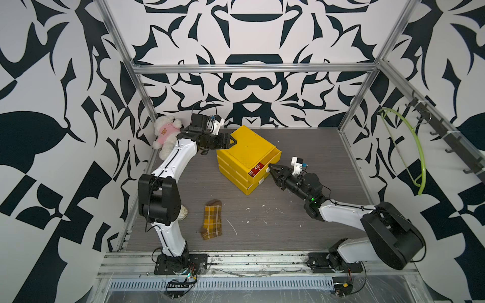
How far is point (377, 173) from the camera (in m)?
0.959
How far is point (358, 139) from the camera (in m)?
1.112
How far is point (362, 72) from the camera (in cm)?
98.9
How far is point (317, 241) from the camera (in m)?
0.820
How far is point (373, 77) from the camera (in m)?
0.971
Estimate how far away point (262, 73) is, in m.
0.992
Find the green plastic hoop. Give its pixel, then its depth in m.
(388, 110), 0.847 m
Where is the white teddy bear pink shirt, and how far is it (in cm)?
(166, 128), 109.3 cm
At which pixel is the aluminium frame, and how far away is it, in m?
(379, 67), 0.905 m
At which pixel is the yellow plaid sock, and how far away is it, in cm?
(212, 228), 83.2 cm
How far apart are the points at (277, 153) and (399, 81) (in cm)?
58.1
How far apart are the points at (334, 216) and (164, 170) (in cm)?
52.8
